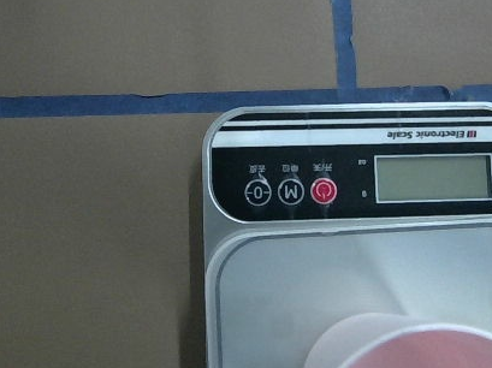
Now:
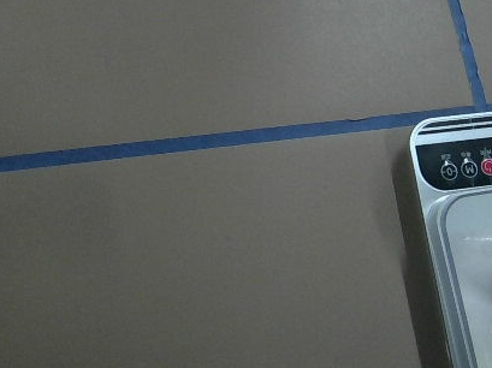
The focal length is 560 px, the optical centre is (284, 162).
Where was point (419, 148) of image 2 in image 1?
[216, 152]
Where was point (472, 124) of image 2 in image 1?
[309, 121]
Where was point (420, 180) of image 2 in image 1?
[209, 203]
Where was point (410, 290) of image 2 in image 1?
[185, 357]
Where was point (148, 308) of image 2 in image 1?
out of view
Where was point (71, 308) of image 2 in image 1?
out of view
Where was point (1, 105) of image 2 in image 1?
out of view
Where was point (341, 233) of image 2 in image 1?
[94, 264]
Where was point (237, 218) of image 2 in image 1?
out of view
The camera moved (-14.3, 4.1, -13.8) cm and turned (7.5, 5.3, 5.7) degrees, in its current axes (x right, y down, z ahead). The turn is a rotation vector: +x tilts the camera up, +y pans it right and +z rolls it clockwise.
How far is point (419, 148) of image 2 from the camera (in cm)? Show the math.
Match in image 1: (216, 152)
Lens distortion: small
Corrected for the turn = (216, 152) rotated by (-7.5, -5.3, -5.7) degrees = (165, 236)
Parallax in x = 165 - 419 = -254 px
Pixels from centre = 165 - 284 = -119 px
Depth = (focal length * move right - pixels from centre * move ahead) / parallax = (560 * (-14.3) - (-119) * (-13.8)) / (-254) = (-8008 - 1642.2) / (-254) = -9650.2 / (-254) = 38.0 cm
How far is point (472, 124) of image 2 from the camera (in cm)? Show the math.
Match in image 1: (309, 121)
Lens distortion: small
Corrected for the turn = (309, 121) rotated by (-7.5, -5.3, -5.7) degrees = (257, 195)
Parallax in x = 257 - 472 = -215 px
Pixels from centre = 257 - 284 = -27 px
Depth = (focal length * move right - pixels from centre * move ahead) / parallax = (560 * (-14.3) - (-27) * (-13.8)) / (-215) = (-8008 - 372.6) / (-215) = -8380.6 / (-215) = 39.0 cm
